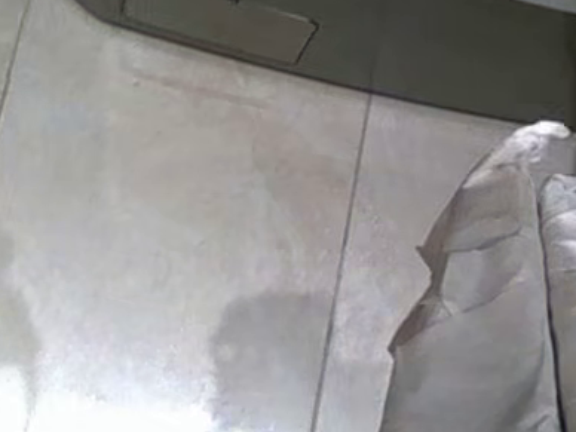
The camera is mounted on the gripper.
What's the camera's distance to the spot at pixel (325, 77)? 0.994 meters
Of the spot at pixel (340, 63) and the spot at pixel (382, 9), which is a longer way from the camera? The spot at pixel (340, 63)
i need the depth for the spot at pixel (175, 376) 0.927 meters
Depth to the spot at pixel (288, 357), please. 0.949 meters
the depth at the spot at pixel (24, 236)? 0.934 meters
Based on this photo, what's the distance between the spot at pixel (24, 236) and the spot at pixel (382, 9)? 0.389 meters
